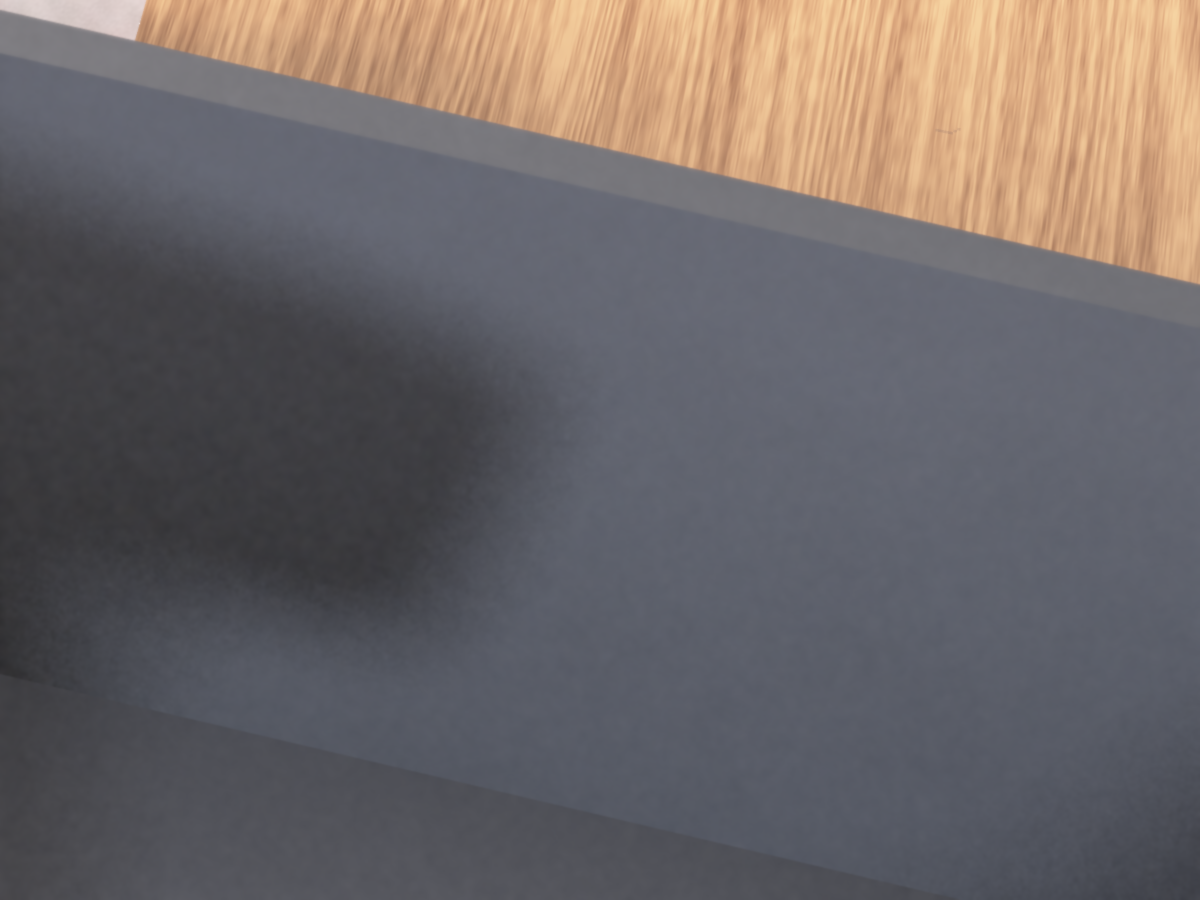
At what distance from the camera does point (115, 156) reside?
59.2 cm

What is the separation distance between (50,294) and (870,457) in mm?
133

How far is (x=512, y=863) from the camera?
69.9 centimetres

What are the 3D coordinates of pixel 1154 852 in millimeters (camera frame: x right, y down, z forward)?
(97, 70, 681)

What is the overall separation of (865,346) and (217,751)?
174mm

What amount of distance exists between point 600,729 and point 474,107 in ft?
0.575

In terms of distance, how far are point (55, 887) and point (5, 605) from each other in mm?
51

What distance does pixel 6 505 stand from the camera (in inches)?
26.34

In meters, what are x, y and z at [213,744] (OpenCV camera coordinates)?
(-0.070, 0.053, 0.707)

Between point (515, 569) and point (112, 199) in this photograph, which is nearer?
point (112, 199)

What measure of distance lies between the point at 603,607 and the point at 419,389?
0.059 metres

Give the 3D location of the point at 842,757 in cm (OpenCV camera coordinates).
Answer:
(4.2, 5.3, 67.7)

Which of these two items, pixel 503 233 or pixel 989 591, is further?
pixel 989 591

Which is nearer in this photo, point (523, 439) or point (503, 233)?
point (503, 233)

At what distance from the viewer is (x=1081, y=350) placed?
0.582 m

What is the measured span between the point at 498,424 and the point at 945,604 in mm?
79

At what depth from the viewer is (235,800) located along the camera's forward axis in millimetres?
701

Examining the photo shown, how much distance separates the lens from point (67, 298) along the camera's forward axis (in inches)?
24.45

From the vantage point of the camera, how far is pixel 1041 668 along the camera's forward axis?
646 millimetres

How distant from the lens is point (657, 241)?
58.2 centimetres

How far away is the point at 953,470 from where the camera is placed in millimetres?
610
